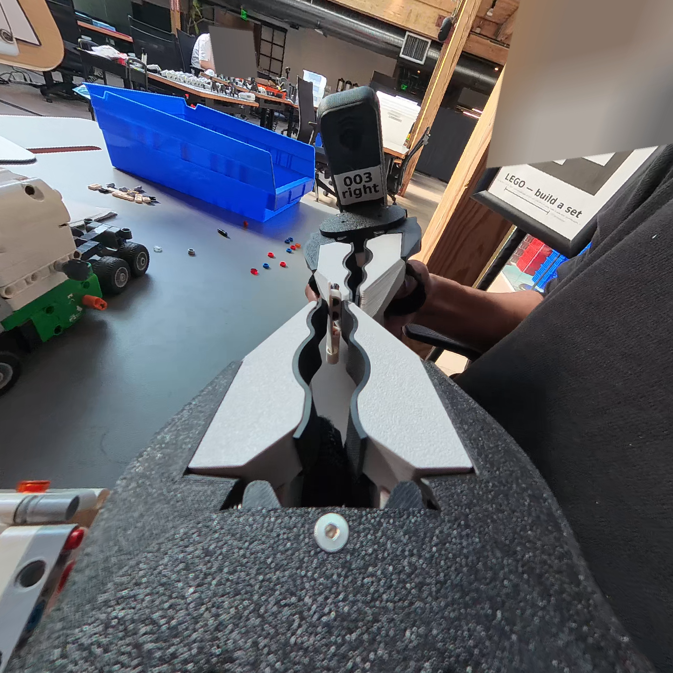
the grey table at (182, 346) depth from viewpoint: 224 mm
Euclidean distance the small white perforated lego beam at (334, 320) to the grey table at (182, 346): 147 mm
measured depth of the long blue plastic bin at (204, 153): 407 mm
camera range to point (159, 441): 70 mm
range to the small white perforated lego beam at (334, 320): 143 mm
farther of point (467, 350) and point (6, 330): point (467, 350)
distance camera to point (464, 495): 59 mm
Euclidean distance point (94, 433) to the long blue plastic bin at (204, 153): 407 mm
